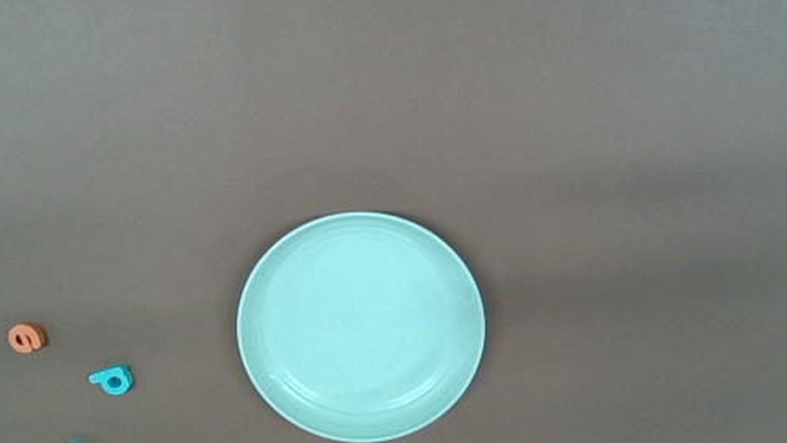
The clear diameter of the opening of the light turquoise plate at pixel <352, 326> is 18.7cm.
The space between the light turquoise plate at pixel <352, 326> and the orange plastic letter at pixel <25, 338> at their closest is 16.6cm.
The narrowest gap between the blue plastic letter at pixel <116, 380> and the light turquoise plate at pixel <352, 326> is 10.5cm.
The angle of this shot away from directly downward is 13 deg.
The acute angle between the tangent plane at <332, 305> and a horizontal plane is 1 deg.
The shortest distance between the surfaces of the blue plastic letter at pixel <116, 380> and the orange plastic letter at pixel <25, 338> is 4.6cm.
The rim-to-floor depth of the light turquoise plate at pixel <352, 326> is 1.9cm.
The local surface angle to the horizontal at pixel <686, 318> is 0 deg.
